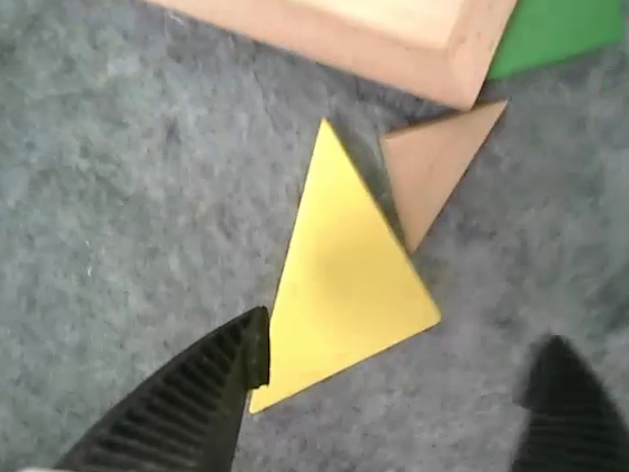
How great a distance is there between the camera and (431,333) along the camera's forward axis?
6.61 inches

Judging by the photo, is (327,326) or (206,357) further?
(327,326)

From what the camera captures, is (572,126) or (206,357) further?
(572,126)

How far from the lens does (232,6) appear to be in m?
0.123

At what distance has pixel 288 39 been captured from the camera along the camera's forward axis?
123 millimetres

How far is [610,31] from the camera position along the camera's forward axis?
0.131 meters

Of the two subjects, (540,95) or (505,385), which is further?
(505,385)

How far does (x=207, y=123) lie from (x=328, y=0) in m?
0.046

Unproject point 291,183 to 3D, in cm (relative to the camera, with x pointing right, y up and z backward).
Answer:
(-0.7, 1.6, -15.0)

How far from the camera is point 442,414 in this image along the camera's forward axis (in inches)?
7.03

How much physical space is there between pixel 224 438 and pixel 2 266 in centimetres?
10.6

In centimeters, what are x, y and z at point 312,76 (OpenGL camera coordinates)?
(-0.1, 4.4, -14.1)

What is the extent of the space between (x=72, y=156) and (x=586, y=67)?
146 mm

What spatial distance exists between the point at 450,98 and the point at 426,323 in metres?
0.071

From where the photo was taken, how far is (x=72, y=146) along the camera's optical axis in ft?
0.476

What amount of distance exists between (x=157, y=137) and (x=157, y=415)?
8.4cm

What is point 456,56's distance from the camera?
12.6 centimetres

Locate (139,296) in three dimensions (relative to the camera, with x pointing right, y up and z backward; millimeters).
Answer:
(-56, -20, -161)

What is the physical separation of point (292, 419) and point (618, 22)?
15.2 cm

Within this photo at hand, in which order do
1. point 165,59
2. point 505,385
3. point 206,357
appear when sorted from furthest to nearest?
point 505,385
point 165,59
point 206,357

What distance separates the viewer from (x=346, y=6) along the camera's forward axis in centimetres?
13.0

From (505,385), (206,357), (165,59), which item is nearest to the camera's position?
(206,357)

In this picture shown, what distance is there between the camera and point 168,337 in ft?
0.545
